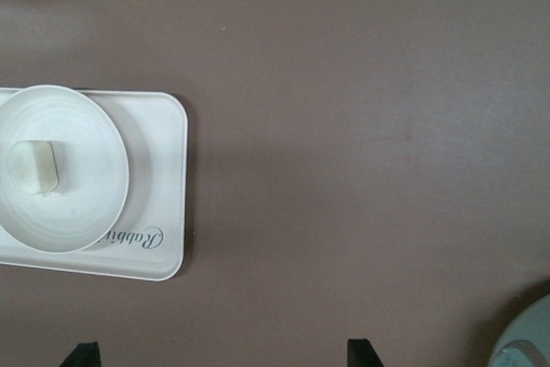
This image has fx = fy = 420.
Prompt: How wide is the bun from the gripper's point of view? [inches]
Response: Somewhere near 2.3 inches.

Prompt: How far away from the viewer does the tray sit? [inches]
Response: Somewhere near 19.4 inches.

Prompt: Could you work out the distance between the bun at (34, 168) and the tray at (159, 182)? [inches]
Response: Roughly 6.1 inches in a straight line.

Prompt: Guess how far the plate is from the lens. [inches]
Response: The depth is 20.2 inches.

